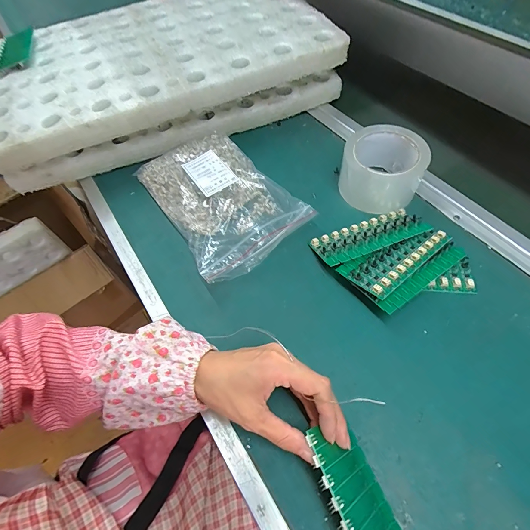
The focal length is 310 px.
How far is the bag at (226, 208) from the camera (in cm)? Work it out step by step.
Opposite edges: (182, 145), (259, 264)
Physical size ≈ 19.3 cm
Apparent size = √((259 − 182)² + (264 − 145)²) = 142 px
Distance from the camera = focal length × physical size ÷ apparent size = 310 × 19.3 ÷ 142 = 42.1 cm
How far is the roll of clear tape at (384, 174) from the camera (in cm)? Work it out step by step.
Opposite edges: (341, 164), (430, 164)
Physical size ≈ 12.0 cm
Apparent size = 430 − 341 = 89 px
Distance from the camera = focal length × physical size ÷ apparent size = 310 × 12.0 ÷ 89 = 41.8 cm
